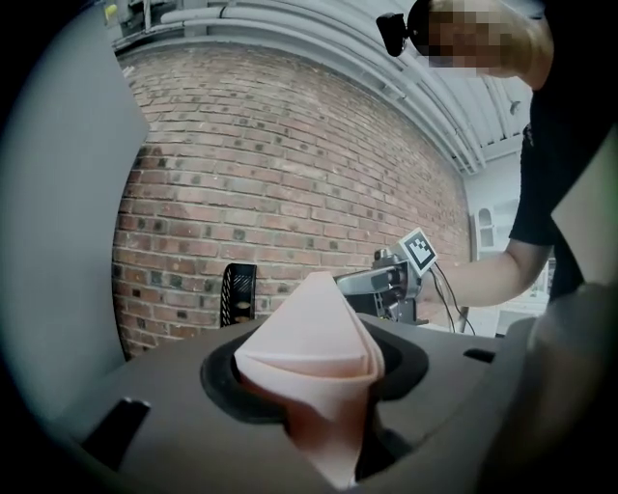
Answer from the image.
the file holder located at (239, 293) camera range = 0.443 m
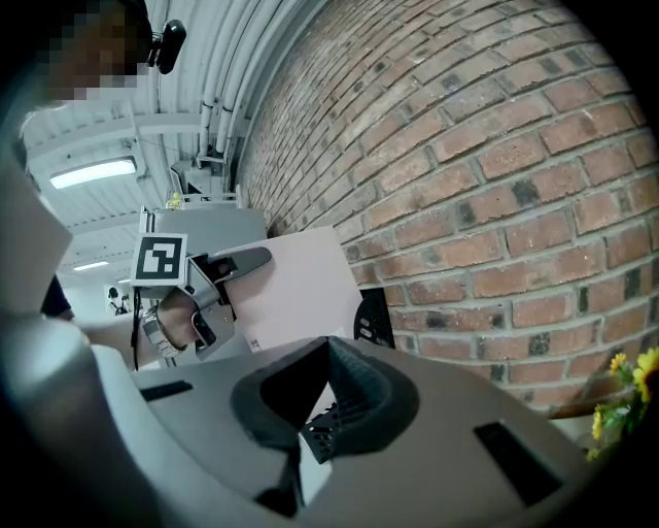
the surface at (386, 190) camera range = 0.295 m
